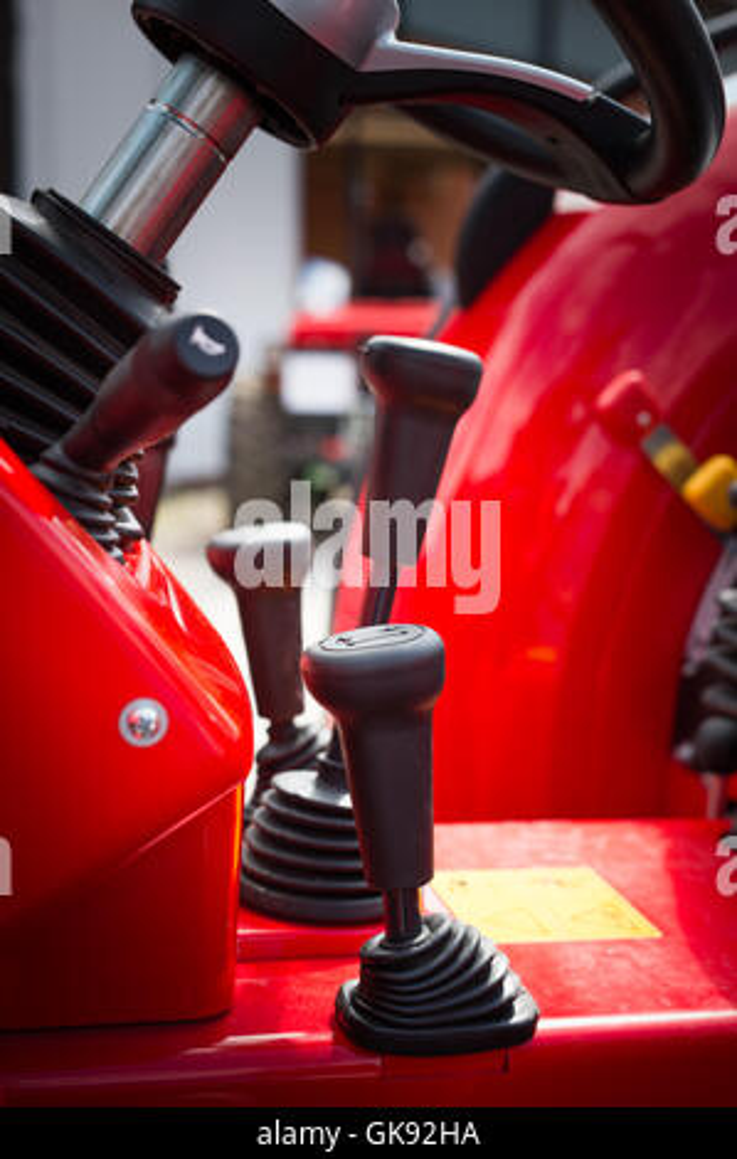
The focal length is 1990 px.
The actual distance between the yellow warning sticker seen at x=541, y=906 and the black lever handle seen at x=385, y=750 is close to 24.0 centimeters.
Comparing the control lever seen at x=321, y=792 with the black lever handle seen at x=385, y=750, the nearer to the camera is the black lever handle.
The picture puts the black gear knob seen at x=398, y=856 at a depth of 84.2 centimeters.
The direct distance between the control lever seen at x=321, y=792 and the spot at pixel x=264, y=62 works out to 35.9 centimeters.
Between the spot at pixel x=264, y=62 and the yellow warning sticker, the one lying at greater depth is the yellow warning sticker.
